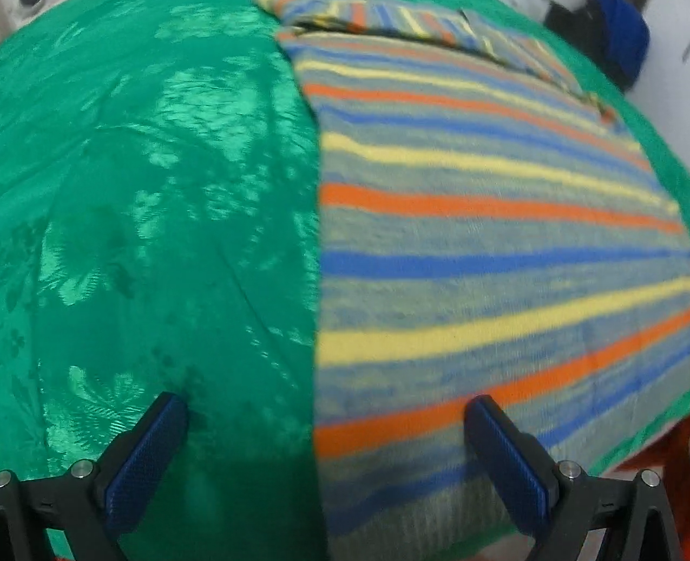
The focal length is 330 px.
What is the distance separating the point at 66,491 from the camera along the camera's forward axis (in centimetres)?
4.3

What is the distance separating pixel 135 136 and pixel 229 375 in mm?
131

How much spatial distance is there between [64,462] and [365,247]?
127 millimetres

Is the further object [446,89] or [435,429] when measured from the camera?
[446,89]

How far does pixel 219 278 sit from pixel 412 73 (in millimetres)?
179

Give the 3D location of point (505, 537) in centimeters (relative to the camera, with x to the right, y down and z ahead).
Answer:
(5.7, 8.6, 8.0)

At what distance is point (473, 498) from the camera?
0.09 m

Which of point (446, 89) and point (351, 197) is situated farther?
point (446, 89)

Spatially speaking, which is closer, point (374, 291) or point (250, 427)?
point (250, 427)

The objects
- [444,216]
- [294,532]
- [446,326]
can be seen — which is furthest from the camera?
[444,216]

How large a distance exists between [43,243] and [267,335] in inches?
4.32

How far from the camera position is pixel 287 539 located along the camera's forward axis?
73mm

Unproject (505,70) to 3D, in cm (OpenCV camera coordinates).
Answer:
(15.1, -19.7, 24.2)

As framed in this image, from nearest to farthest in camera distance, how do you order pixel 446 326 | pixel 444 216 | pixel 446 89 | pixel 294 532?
pixel 294 532
pixel 446 326
pixel 444 216
pixel 446 89

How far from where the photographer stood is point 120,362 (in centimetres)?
8.6

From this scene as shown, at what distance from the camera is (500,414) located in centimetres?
8.6

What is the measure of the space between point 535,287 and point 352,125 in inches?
4.21

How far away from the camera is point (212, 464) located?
7.9 centimetres

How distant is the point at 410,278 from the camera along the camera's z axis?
4.47 inches

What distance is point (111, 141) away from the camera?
13.1 cm

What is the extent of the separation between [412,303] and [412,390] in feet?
0.09

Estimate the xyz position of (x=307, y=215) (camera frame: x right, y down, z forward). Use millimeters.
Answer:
(-14, -24, 123)

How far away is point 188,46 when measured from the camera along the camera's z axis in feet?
0.63
